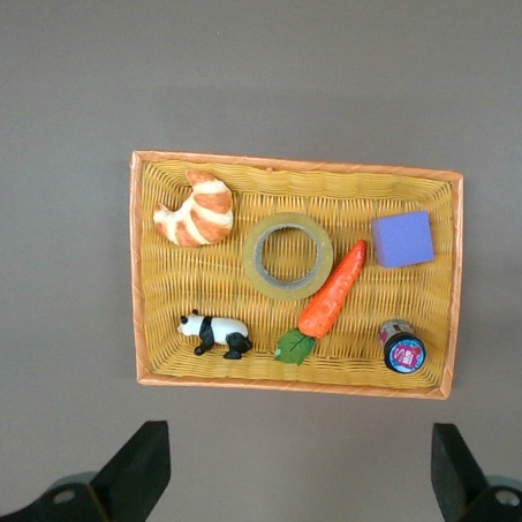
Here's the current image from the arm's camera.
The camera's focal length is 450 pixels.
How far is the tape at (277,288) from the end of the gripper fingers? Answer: roughly 39.6 cm
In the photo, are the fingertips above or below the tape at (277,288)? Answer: below
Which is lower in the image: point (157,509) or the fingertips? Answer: point (157,509)
